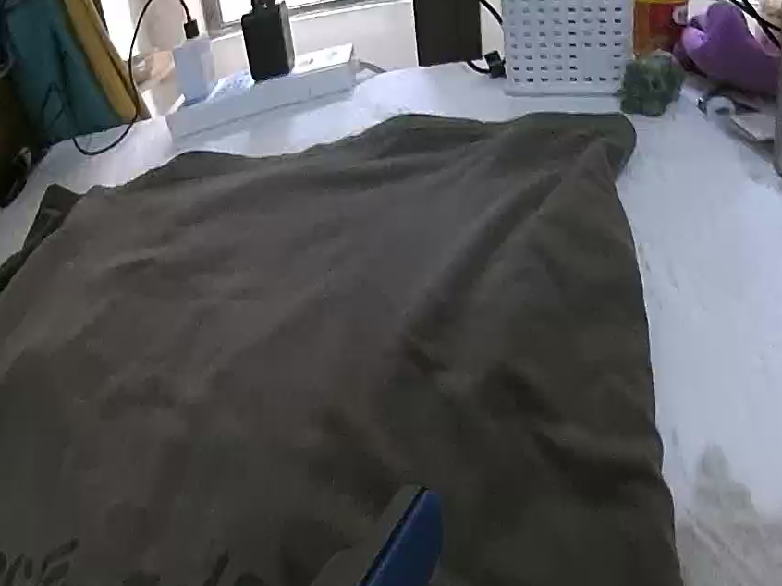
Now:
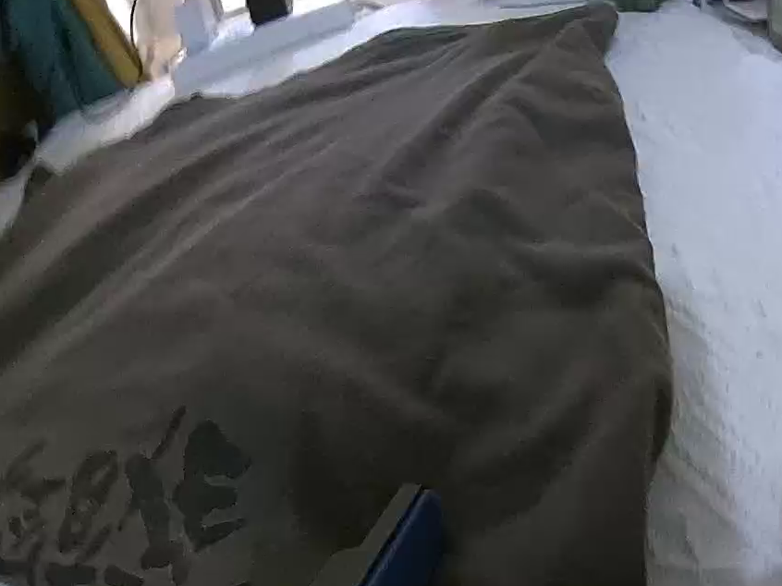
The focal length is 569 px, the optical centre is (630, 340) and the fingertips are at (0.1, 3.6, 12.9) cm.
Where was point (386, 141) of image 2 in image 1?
[407, 271]
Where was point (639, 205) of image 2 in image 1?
[650, 389]
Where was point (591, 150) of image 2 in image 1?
[608, 317]
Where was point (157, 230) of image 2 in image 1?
[170, 323]
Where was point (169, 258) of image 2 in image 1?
[184, 363]
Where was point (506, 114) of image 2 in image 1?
[528, 262]
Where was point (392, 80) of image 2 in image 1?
[408, 182]
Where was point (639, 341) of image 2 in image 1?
[651, 555]
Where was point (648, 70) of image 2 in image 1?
[653, 199]
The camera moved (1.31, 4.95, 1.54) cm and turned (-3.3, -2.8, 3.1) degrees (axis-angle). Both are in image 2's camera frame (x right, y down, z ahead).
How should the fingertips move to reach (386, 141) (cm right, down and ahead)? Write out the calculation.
Same point in image 1: (407, 271)
Lens distortion: too large to triangulate
Depth ≈ 21.5 cm
Right of the camera ≈ -10.3 cm
Down from the camera ≈ -8.4 cm
Offset = (right, down, depth) - fingertips = (-10.3, -8.4, 21.5) - (0.1, 3.6, 12.9) = (-10.4, -12.0, 8.6) cm
Is that point where the fingertips would close? no
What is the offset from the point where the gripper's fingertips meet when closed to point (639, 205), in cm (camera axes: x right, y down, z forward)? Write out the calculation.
Same point in image 1: (650, 389)
Lens distortion: small
Without the rotation = (650, 389) rotated by (3.3, 2.8, -3.1) degrees = (680, 354)
Parallax in y = 354 - 205 = 149 px
Pixels from centre = 354 - 340 = 14 px
Depth = (focal length × move down - pixels from centre × move ahead) / parallax = (569 × 4.95 - 14 × 1.54) / 149 = (2816.55 - 21.56) / 149 = 2794.99 / 149 = 18.8 cm
Right of the camera = (x - centre x) × depth / focal length = (639 - 630) × 18.8 / 569 = 0.3 cm
Down from the camera = (y - centre y) × depth / focal length = (205 - 340) × 18.8 / 569 = -4.5 cm
Offset = (right, down, depth) - fingertips = (0.3, -4.5, 18.8) - (0.1, 3.6, 12.9) = (0.2, -8.1, 5.9) cm
Is that point where the fingertips would close? no
